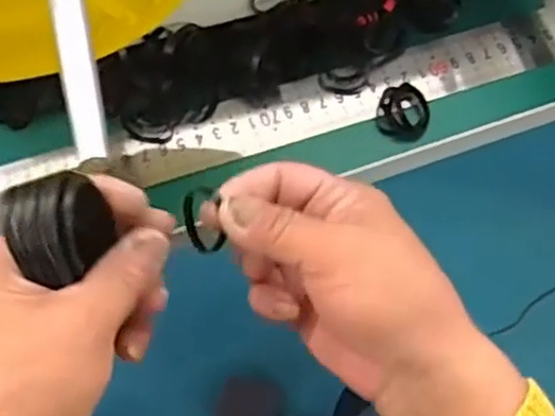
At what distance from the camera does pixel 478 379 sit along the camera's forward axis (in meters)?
0.27

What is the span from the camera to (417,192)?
1118 mm

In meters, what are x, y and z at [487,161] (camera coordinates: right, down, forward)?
(0.317, -0.070, 1.091)

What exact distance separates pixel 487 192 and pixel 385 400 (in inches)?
34.04

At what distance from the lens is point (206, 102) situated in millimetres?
405

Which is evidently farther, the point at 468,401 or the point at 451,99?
the point at 451,99

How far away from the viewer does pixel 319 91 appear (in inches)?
15.92

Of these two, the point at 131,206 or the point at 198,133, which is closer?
the point at 131,206

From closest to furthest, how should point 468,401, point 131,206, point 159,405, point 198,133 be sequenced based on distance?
point 468,401
point 131,206
point 198,133
point 159,405

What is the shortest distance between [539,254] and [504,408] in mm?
873

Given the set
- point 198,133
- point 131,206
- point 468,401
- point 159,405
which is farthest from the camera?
point 159,405

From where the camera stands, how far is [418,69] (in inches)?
16.05

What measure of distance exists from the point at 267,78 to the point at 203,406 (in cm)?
75.9

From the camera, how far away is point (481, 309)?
1096 mm

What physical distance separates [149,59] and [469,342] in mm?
233

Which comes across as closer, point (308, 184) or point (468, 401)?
point (468, 401)

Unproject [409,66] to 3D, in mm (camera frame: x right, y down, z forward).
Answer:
(74, -80, 409)

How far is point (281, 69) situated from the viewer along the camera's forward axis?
399mm

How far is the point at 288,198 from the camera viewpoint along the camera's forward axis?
0.993 ft

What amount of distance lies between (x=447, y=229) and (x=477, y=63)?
0.75 m

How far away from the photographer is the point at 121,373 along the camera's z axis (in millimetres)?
1025

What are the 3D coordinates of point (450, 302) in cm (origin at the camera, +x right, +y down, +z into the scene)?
(6.5, 3.6, 27.1)
